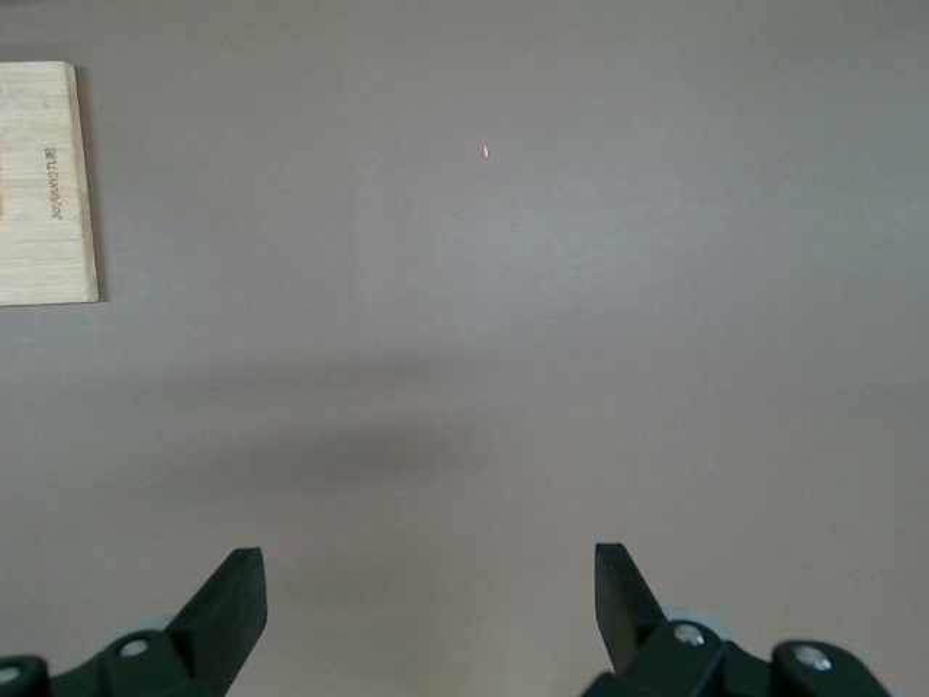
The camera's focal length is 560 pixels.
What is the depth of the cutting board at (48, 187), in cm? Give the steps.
Real size ≈ 23.6 cm
Edge pixels: (48, 63), (48, 302)
Apparent size = 302 - 63 = 239 px
Distance from the camera = focal length × real size / apparent size = 560 × 23.6 / 239 = 55.3 cm
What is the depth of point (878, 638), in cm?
63.7
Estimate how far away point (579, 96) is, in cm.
56.9
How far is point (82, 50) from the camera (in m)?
0.561
